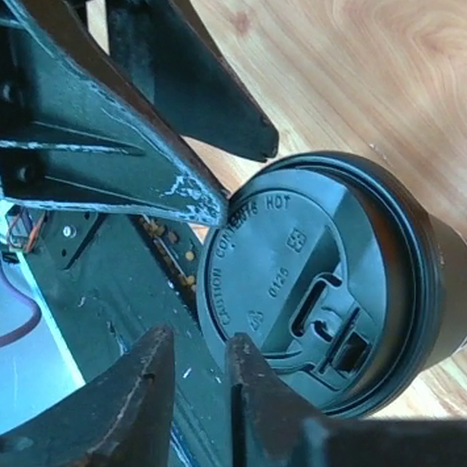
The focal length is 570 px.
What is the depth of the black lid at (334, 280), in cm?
18.6
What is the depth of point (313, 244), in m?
0.173
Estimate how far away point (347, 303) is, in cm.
16.7
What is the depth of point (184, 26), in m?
0.211
